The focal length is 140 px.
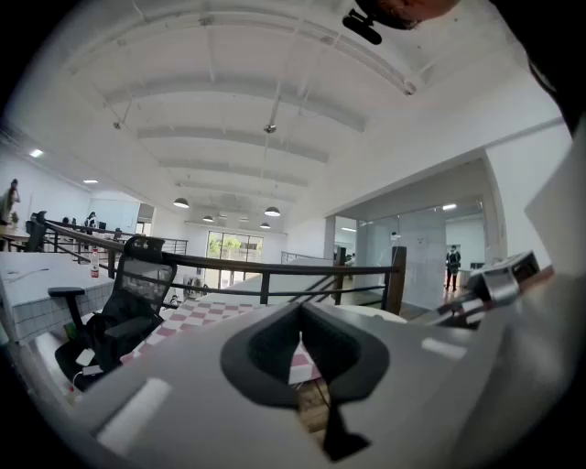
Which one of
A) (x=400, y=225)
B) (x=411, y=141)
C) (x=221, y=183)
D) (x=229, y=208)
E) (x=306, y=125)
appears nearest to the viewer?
(x=411, y=141)

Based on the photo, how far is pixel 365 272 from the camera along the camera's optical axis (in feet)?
4.329

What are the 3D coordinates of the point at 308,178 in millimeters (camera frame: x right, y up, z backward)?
(425, 1904, -4455)

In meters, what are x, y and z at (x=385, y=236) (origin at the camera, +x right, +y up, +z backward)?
(2.800, -0.071, -3.892)

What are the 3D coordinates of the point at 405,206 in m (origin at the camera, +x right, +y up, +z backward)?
(2.770, 0.708, -2.927)

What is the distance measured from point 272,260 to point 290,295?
15.930 feet

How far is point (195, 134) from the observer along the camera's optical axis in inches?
98.18

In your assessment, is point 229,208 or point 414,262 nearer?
point 414,262

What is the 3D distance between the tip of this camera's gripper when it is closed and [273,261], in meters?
5.862

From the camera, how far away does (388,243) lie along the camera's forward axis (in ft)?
12.293

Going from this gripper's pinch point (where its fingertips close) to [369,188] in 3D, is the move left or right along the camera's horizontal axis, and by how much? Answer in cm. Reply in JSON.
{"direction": "right", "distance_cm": 121.0}

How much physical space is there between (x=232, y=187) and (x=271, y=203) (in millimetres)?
1732

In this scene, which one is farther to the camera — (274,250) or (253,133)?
(274,250)

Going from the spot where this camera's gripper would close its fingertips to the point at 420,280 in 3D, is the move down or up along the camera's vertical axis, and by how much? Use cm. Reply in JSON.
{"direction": "down", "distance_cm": 110.6}

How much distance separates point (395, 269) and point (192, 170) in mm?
5899

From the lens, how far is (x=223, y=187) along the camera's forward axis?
191.33 inches

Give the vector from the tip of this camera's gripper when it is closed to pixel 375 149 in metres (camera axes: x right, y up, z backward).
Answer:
(1.305, 1.442, -1.758)

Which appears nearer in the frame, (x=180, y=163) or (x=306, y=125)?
(x=306, y=125)

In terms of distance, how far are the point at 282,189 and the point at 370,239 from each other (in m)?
3.649

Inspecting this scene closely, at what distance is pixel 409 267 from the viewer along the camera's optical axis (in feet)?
9.903

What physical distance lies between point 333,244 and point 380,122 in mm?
3183

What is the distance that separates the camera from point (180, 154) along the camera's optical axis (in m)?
3.146

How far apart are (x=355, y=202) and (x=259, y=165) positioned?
306.3 centimetres

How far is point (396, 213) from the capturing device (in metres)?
3.502

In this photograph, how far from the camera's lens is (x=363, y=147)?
215.5 cm

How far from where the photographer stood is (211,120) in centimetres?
228.8

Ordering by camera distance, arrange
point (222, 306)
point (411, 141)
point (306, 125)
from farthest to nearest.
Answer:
point (306, 125) → point (411, 141) → point (222, 306)
